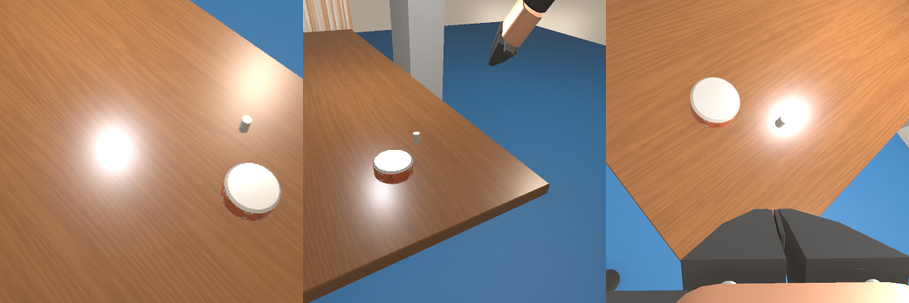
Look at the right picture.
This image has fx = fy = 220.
1. What's the z-distance of the cap located at <781, 121> from the camera? I need it in centimetres. Roughly is fine. Number only.
40
2. Distance of the can located at <714, 102> relative to the cap located at <781, 121>? I need it in centimetres. Roughly is fine. Number only.
13
3. What's the straight distance from the point at <648, 79> over to the point at <633, 109>? I need it in centimetres. Roughly is fine. Number only.
6
4. The can located at <714, 102> is how far from the camera? I need it in centimetres. Roughly is fine. Number only.
36
5. Estimate the camera's range to the point at <648, 79>. I need it in centimetres. Roughly is fine. Number only.
36
6. Is the point at <900, 20> out past 26 cm from the camera? (Y/N)
Y
7. Which is further off, the point at <855, 6> or the point at <633, 109>?
point at <855, 6>
8. Please tell me the depth of the point at <866, 18> as seen from the camera. I need it in centimetres. Roughly is fine. Number only.
60
